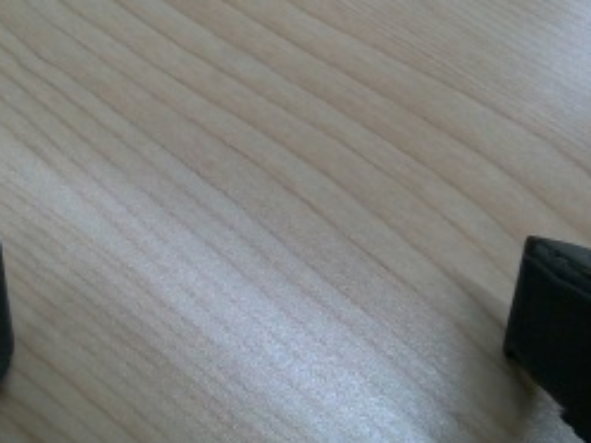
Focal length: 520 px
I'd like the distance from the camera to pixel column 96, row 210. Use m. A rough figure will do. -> 0.11 m, roughly.
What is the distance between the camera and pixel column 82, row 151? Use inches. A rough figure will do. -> It's 4 in away.
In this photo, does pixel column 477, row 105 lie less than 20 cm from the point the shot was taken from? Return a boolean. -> true
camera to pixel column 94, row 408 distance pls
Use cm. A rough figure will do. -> Roughly 9 cm.
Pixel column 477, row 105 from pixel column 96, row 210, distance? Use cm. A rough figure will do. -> Straight line: 9 cm.
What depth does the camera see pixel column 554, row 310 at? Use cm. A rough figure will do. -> I'd estimate 8 cm.
